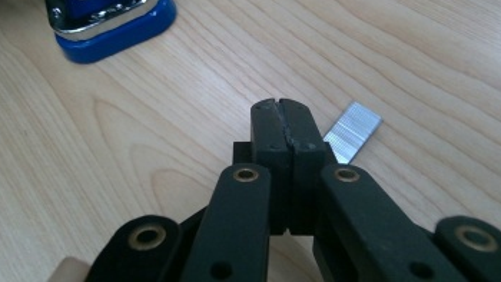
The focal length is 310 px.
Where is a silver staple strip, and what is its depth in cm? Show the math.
Position in the image: (357, 123)
Opposite edges: (337, 122), (364, 143)
Apparent size = √((364 - 337)² + (143 - 122)²) = 34 px
Actual size ≈ 1.2 cm
Distance from the camera = focal length · actual size / apparent size = 310 · 1.2 / 34 = 10.9 cm
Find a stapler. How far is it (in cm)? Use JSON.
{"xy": [110, 6], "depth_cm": 14.0}
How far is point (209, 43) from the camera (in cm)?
14.6
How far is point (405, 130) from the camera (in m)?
0.115
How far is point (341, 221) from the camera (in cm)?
5.9
